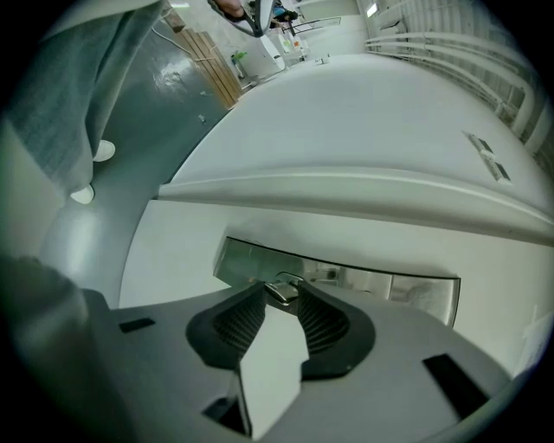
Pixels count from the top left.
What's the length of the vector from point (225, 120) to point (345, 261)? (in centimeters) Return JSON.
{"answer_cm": 111.6}
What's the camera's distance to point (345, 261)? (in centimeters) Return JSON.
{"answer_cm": 13.2}
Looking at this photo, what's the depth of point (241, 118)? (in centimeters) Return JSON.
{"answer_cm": 64.8}
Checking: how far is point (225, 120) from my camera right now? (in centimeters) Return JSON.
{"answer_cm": 79.6}
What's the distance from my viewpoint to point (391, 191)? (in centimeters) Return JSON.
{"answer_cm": 16.6}
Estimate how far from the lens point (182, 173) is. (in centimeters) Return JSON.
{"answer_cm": 62.9}
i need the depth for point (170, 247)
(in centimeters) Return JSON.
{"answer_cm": 28.8}
